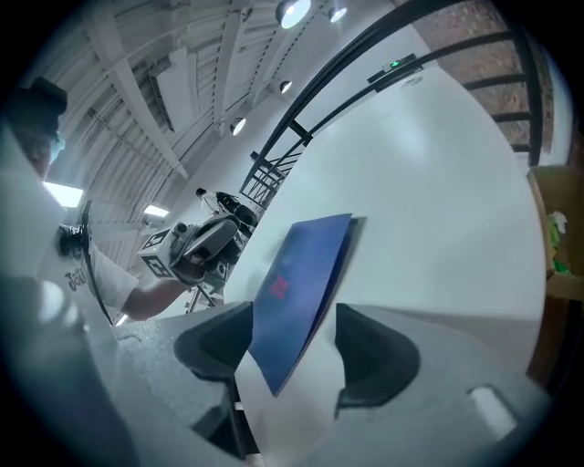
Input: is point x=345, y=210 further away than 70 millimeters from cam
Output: Yes.
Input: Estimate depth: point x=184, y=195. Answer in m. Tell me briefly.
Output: The range from the camera to point x=184, y=195 is 3.534 meters.
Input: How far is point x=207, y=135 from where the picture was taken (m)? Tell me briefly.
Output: The camera is separated from point x=207, y=135 by 3.405 meters.
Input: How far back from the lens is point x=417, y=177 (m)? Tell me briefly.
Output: Looking through the camera, point x=417, y=177 is about 0.104 meters away.
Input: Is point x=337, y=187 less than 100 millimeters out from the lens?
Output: No.
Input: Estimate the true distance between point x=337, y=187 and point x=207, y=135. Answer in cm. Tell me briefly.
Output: The vector from point x=337, y=187 to point x=207, y=135 has a length of 522.0 centimeters.
